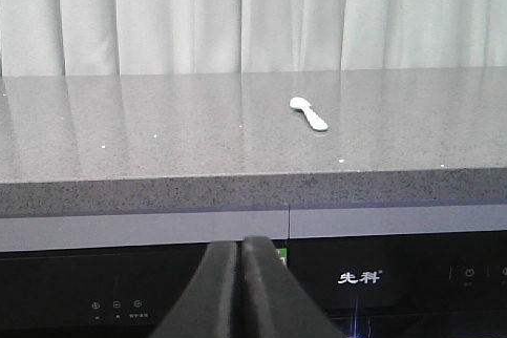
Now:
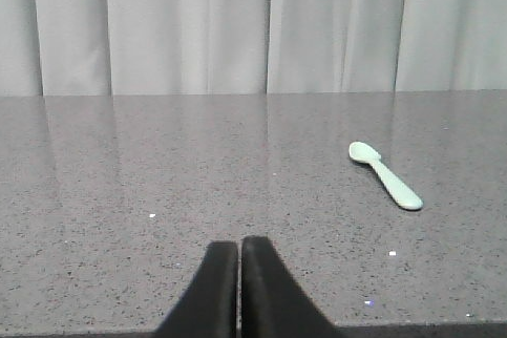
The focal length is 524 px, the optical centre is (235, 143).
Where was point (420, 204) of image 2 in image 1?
[326, 127]
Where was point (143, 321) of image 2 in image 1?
[152, 174]
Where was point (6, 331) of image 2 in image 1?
[78, 178]
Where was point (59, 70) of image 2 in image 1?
[78, 56]
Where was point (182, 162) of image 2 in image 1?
[174, 112]
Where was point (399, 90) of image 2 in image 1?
[343, 69]
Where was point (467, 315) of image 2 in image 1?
[331, 169]
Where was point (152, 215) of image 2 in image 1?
[155, 136]
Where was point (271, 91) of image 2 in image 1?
[244, 71]
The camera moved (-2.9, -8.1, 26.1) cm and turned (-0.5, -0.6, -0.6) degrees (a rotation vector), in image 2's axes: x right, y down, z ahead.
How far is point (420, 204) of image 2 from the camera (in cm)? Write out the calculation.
Match in image 1: (326, 127)
Lens distortion: small
Corrected for the turn = (326, 127) rotated by (0.5, 0.6, 0.6) degrees = (332, 123)
Parallax in x = 332 − 420 = -88 px
Pixels from centre = 332 − 235 = 97 px
Depth = (focal length × move right − pixels from centre × move ahead) ÷ parallax = (524 × (-2.9) − 97 × 26.1) ÷ (-88) = (-1519.6 − 2531.7) ÷ (-88) = -4051.3 ÷ (-88) = 46.0 cm
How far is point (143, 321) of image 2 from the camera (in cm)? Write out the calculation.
Match in image 1: (152, 174)
Lens distortion: small
Corrected for the turn = (152, 174) rotated by (0.5, 0.6, 0.6) degrees = (157, 169)
Parallax in y = 169 − 321 = -152 px
Pixels from centre = 169 − 143 = 26 px
Depth = (focal length × move down − pixels from centre × move ahead) ÷ parallax = (524 × (-8.1) − 26 × 26.1) ÷ (-152) = (-4244.4 − 678.6) ÷ (-152) = -4923 ÷ (-152) = 32.4 cm
